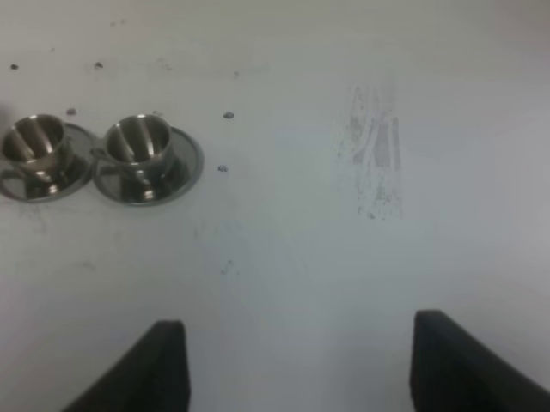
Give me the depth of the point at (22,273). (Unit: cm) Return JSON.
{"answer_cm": 41.5}
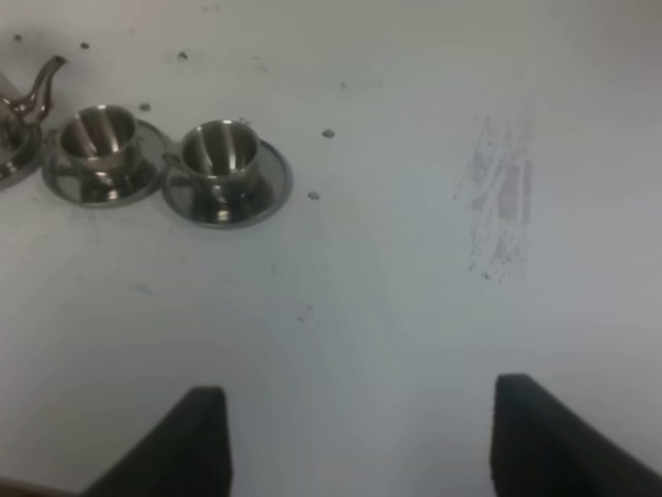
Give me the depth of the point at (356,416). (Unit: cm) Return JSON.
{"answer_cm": 37.1}
